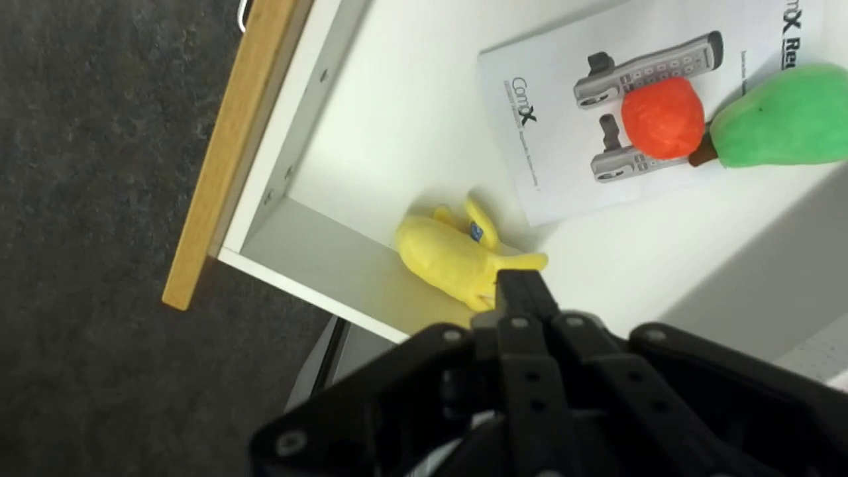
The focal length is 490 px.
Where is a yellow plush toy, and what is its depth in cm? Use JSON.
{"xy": [444, 254], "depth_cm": 38.9}
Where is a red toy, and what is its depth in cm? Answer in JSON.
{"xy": [662, 118], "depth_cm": 32.0}
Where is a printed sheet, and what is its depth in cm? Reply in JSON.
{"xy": [530, 158], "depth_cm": 38.2}
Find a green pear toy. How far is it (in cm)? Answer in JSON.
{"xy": [782, 120], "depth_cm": 29.5}
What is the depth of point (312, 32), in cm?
27.0
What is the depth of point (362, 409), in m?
0.094
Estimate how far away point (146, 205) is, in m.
1.395
